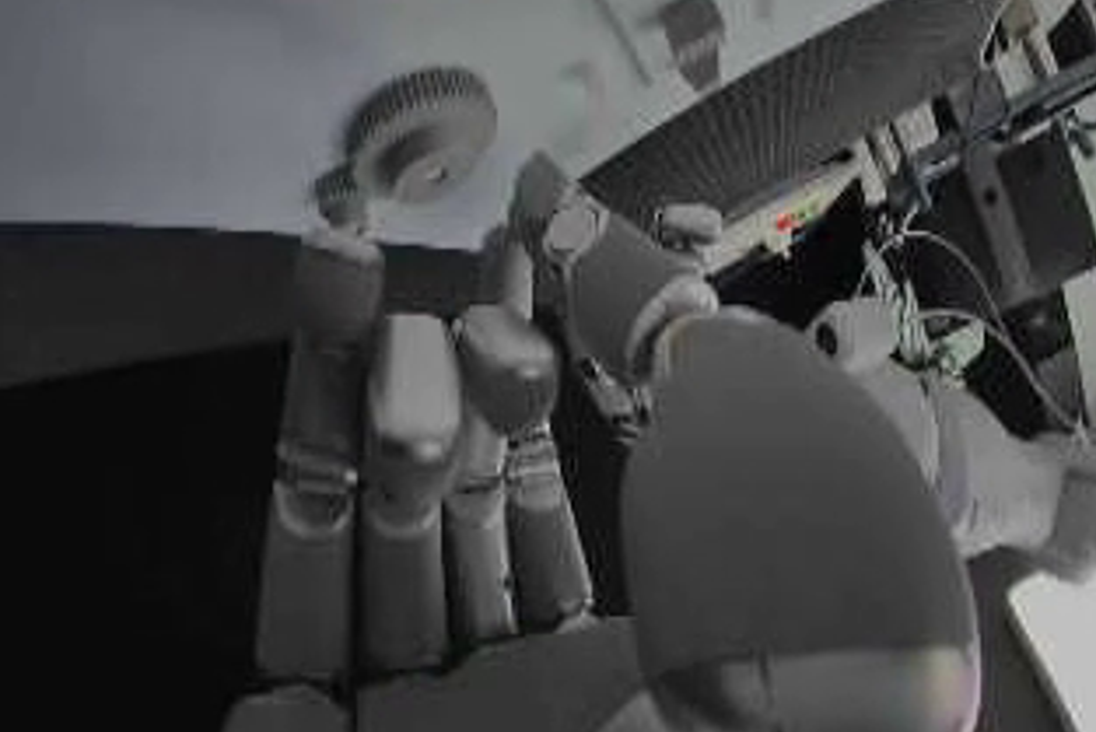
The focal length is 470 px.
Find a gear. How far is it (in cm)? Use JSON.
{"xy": [418, 134], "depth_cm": 15.3}
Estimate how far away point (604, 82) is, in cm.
20.6
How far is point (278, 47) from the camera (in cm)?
10.2
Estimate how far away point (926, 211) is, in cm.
103.9
